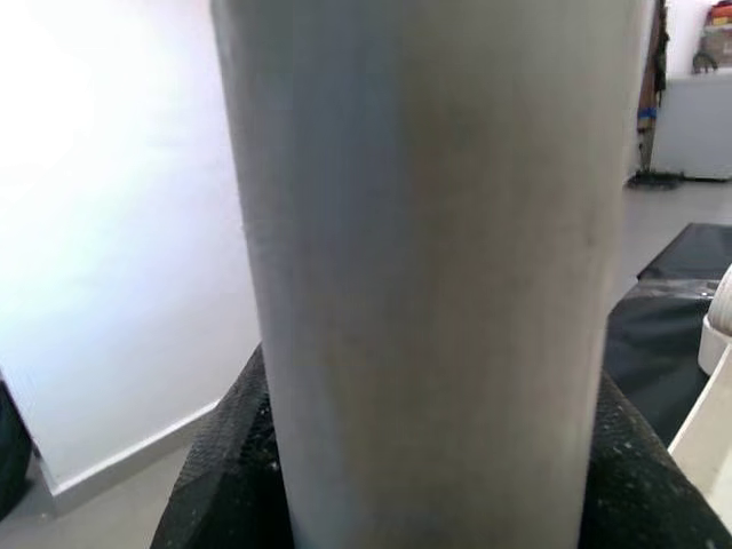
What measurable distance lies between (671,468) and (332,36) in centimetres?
6.7

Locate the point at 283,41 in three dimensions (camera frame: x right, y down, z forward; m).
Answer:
(-0.009, -0.024, 0.048)

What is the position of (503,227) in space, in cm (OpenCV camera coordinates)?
(1.4, -0.5, 4.9)

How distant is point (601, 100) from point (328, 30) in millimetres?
29

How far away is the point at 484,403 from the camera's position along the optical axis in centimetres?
5.6

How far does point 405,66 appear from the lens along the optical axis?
44 mm

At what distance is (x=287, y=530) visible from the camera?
63 mm

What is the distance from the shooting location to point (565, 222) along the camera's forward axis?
5.1 cm

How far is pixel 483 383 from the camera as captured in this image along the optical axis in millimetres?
55

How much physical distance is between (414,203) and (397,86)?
11 mm

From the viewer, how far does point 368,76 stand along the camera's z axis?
0.147ft

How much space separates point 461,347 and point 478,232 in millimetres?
14

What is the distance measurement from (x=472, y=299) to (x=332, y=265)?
0.02 metres

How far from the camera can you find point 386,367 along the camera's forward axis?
5.5 cm

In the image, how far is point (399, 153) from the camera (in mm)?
46

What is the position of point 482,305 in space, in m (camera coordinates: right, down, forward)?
(0.013, 0.004, 0.051)

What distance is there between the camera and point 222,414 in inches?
2.67
